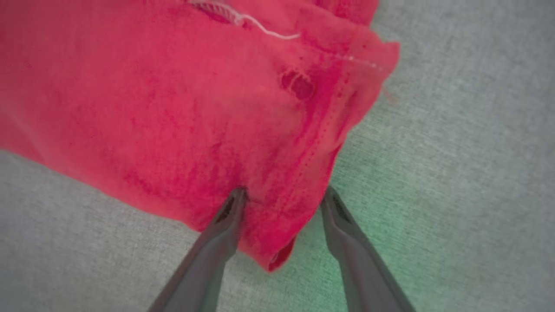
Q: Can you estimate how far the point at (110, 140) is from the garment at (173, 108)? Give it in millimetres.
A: 34 millimetres
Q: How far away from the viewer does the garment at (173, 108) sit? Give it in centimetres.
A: 9 centimetres
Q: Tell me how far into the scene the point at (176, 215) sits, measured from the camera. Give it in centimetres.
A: 10 centimetres
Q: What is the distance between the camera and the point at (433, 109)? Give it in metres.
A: 0.09 metres
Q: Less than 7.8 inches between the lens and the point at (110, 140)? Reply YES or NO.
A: YES
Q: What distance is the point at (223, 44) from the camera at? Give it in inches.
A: 3 inches
